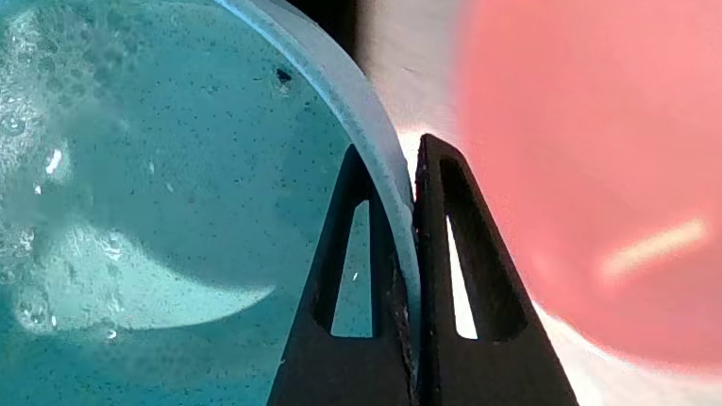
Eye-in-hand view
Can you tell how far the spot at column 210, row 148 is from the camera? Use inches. 6.2
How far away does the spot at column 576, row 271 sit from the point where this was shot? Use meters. 0.215
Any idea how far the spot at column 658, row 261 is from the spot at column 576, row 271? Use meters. 0.029
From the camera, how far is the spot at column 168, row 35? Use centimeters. 14.6
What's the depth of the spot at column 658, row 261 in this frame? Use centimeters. 21.8
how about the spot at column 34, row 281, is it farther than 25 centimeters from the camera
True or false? false
